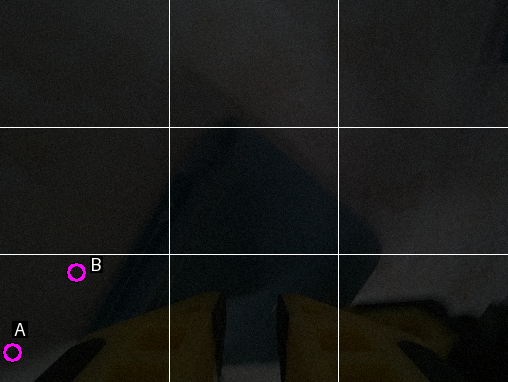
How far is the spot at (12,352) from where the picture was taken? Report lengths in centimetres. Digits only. 7.8
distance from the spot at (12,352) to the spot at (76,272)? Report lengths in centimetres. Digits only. 2.4
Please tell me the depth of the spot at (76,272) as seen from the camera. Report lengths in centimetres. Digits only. 8.2
